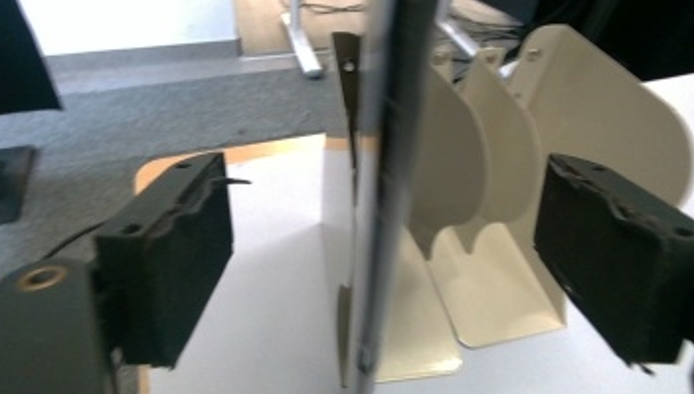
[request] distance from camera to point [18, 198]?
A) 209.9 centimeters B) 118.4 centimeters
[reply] B) 118.4 centimeters
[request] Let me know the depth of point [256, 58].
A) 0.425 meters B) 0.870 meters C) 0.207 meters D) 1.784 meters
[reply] D) 1.784 meters
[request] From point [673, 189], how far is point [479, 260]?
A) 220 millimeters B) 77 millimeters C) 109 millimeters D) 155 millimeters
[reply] D) 155 millimeters
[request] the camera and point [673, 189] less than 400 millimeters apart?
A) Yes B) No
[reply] A) Yes
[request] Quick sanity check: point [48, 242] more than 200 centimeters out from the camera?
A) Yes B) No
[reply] B) No
